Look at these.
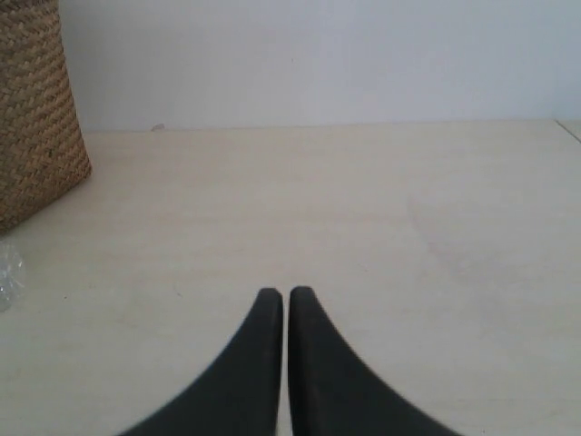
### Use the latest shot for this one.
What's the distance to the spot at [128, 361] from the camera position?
Depth: 33.2 centimeters.

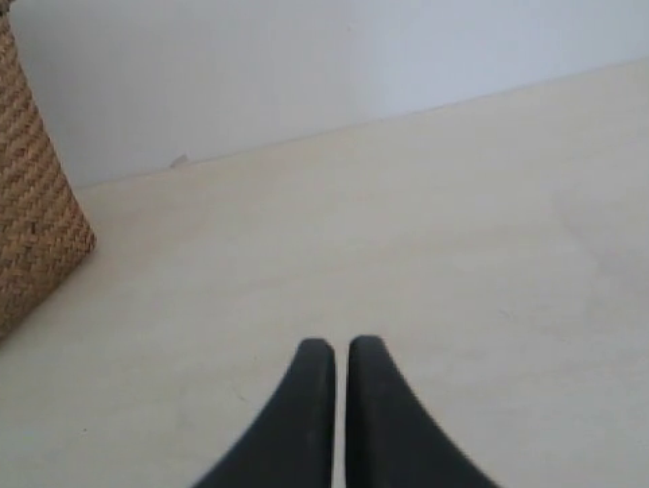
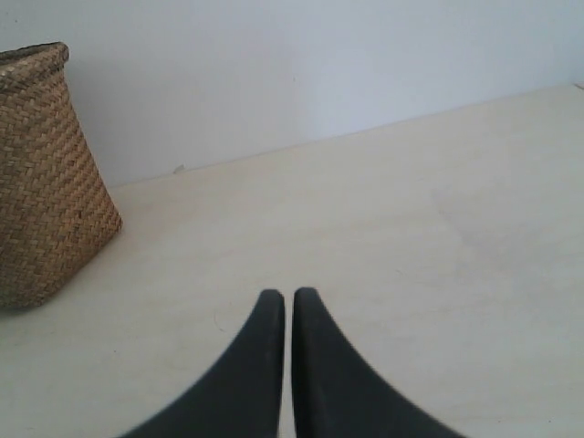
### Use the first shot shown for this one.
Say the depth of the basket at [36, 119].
The depth is 46.9 centimeters.

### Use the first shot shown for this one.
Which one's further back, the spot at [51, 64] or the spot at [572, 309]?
Farther: the spot at [51, 64]

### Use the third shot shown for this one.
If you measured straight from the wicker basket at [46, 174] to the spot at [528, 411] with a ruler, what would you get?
Just about 47.2 centimeters.

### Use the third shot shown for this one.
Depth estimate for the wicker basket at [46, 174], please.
Roughly 47.4 centimeters from the viewpoint.

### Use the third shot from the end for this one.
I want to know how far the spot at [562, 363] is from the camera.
31.6 centimeters.

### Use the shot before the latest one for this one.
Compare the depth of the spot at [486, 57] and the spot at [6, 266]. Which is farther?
the spot at [486, 57]

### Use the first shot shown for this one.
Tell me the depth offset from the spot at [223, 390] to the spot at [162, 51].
56.9 centimeters farther.

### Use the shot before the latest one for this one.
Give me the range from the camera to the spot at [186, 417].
Roughly 40.3 centimeters.

